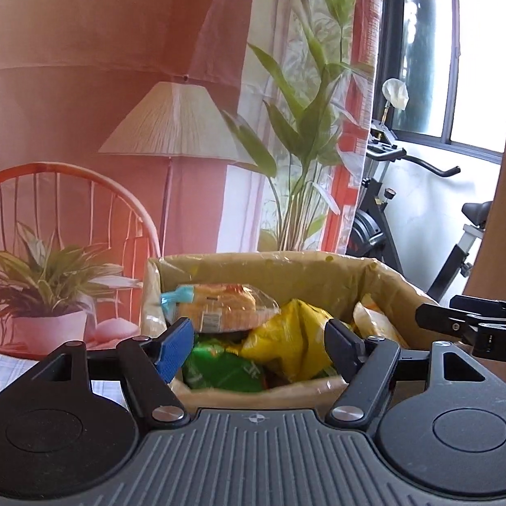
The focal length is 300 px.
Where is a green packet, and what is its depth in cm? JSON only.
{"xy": [209, 367], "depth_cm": 22.6}
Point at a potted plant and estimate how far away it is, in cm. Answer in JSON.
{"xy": [49, 291], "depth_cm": 40.7}
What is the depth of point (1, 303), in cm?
35.9
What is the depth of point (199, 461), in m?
0.046
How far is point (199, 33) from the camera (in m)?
0.386
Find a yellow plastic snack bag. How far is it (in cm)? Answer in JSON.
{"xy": [288, 343], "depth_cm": 26.2}
